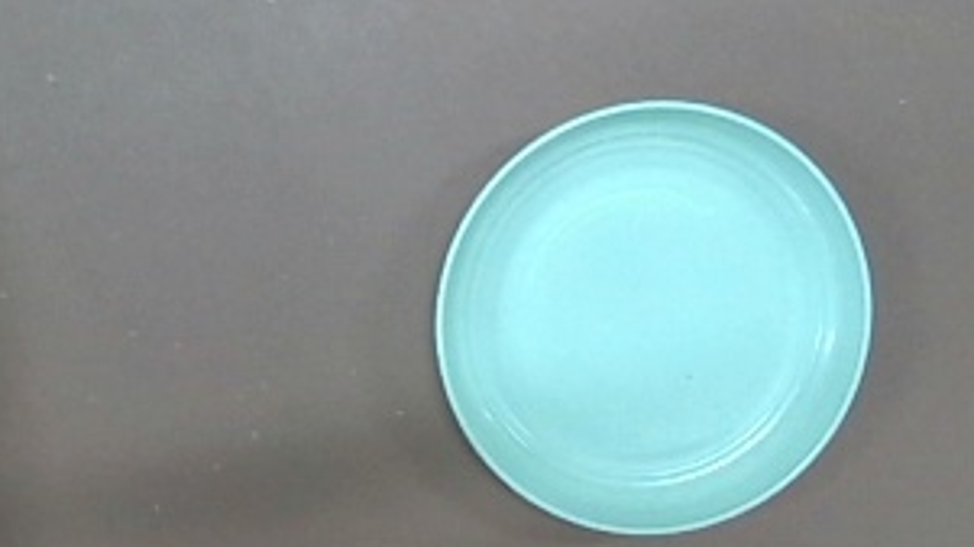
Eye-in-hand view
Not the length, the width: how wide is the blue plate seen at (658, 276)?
0.198 metres
